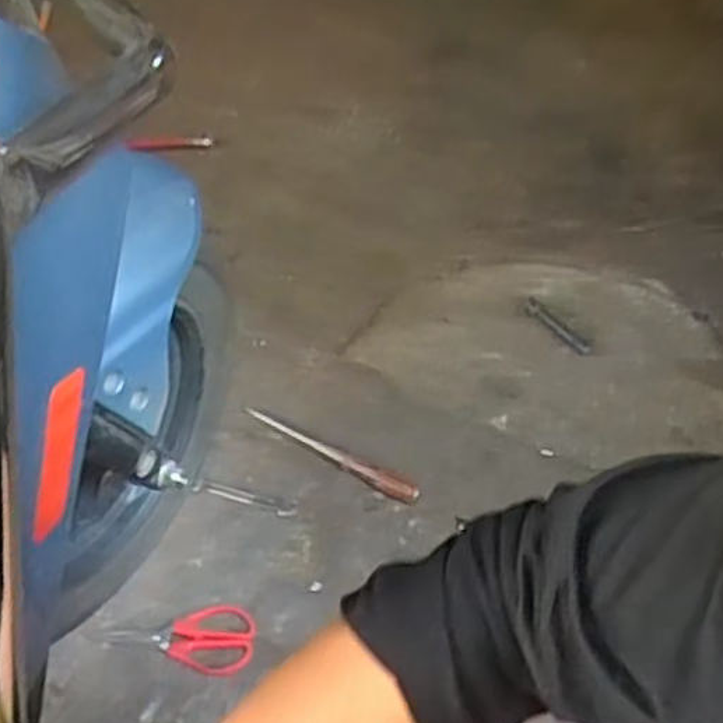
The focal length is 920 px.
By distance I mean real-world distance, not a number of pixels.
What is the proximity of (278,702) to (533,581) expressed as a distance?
4.83 inches

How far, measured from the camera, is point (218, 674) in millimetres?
933

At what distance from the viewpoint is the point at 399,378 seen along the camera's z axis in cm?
126.5

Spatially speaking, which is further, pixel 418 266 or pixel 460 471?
pixel 418 266

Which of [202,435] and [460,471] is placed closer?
[202,435]

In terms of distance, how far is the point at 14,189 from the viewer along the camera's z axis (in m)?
0.287

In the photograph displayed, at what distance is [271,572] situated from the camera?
1035 mm

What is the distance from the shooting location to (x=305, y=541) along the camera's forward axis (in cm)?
107.6

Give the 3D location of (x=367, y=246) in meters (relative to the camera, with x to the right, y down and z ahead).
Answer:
(0.009, -0.184, 1.469)

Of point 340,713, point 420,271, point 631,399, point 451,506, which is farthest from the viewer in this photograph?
point 420,271

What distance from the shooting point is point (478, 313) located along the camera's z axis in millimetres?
1379

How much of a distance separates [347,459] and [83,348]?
785mm

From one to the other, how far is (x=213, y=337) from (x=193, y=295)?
0.242 ft

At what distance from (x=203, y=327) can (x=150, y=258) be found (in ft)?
0.757

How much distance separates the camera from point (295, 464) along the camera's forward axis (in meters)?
1.159

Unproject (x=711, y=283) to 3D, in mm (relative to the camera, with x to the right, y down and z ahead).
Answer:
(546, -122, 1419)

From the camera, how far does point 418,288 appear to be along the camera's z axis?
1.413 metres

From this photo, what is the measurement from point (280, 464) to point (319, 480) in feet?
0.183

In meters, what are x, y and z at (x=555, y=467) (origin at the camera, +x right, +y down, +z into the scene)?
(0.247, 0.135, 1.162)

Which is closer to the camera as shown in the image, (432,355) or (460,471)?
(460,471)

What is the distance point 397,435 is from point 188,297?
0.463 metres

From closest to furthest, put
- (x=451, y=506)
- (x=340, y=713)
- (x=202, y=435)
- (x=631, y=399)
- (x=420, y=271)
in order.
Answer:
(x=340, y=713) < (x=202, y=435) < (x=451, y=506) < (x=631, y=399) < (x=420, y=271)

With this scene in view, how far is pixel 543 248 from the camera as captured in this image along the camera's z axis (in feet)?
4.906
